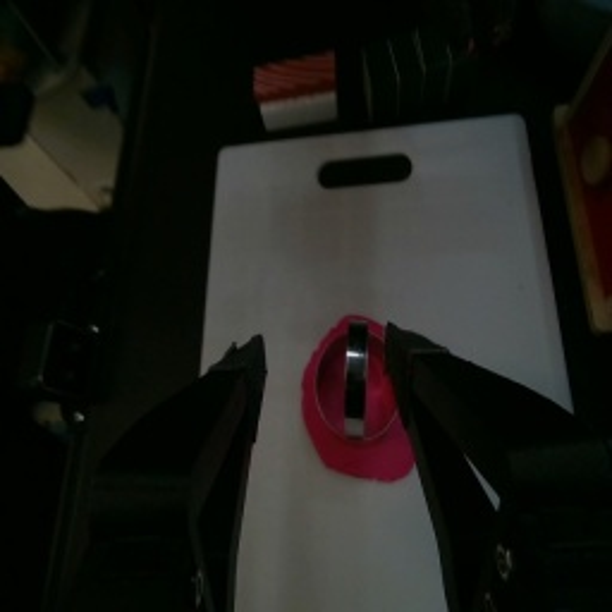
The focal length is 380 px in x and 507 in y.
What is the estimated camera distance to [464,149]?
344mm

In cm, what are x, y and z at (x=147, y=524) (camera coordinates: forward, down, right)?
(7.0, 3.1, -3.0)

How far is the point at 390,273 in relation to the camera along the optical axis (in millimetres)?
319

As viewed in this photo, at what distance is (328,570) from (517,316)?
7.83 inches

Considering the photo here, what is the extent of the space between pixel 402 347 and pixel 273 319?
21.1 centimetres

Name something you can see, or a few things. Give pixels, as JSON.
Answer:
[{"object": "dough", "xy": [347, 443]}, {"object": "cutter", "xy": [352, 386]}]

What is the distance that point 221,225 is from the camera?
371 mm

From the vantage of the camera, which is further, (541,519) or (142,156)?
(142,156)

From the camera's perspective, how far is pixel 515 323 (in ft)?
0.934

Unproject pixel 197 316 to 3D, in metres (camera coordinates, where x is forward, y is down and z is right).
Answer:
(0.342, 0.007, -0.099)

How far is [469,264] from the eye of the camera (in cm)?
30.8

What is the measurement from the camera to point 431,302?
11.94 inches

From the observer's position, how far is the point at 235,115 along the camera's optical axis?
416 millimetres

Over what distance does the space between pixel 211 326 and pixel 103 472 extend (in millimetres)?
268

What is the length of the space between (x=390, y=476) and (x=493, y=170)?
0.724 ft

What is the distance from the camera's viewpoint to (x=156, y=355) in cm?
33.8

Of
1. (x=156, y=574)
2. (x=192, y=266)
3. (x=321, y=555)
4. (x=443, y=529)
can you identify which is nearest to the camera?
(x=156, y=574)

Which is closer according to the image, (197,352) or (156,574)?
(156,574)
